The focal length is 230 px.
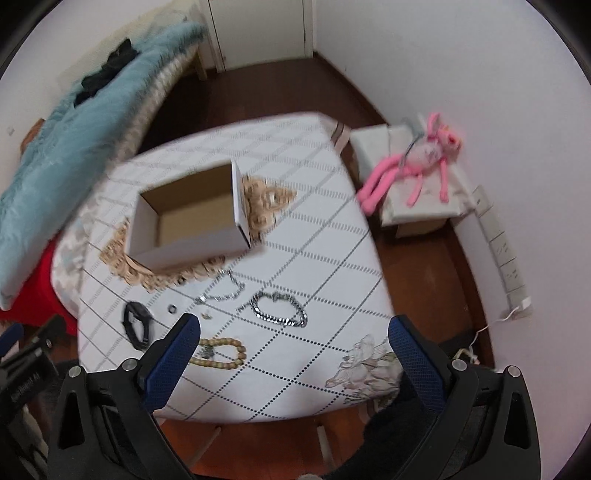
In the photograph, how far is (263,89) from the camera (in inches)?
52.49

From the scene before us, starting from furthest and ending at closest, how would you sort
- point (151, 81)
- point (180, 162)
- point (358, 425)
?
point (151, 81), point (358, 425), point (180, 162)

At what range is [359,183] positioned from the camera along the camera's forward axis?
0.799 meters

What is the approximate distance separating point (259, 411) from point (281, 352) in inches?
3.53

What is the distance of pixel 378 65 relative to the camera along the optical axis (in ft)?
2.715

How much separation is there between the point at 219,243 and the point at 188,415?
0.255m

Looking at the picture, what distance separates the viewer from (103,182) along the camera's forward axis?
435 mm

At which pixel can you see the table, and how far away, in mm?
(332,236), 333 mm

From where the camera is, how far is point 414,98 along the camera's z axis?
69.1 cm

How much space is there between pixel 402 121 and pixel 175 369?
1145mm

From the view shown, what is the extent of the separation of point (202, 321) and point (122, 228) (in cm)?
27.6

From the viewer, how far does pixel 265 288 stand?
1.005ft

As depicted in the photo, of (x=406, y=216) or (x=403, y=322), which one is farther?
(x=406, y=216)

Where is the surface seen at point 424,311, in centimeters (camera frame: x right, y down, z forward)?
(45.9, 21.3, 69.1)

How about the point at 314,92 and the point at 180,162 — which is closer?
the point at 180,162

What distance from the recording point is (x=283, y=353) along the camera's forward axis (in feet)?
0.886

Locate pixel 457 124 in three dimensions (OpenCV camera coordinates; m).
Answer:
(0.547, -0.424, 0.525)

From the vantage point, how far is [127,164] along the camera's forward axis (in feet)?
1.479
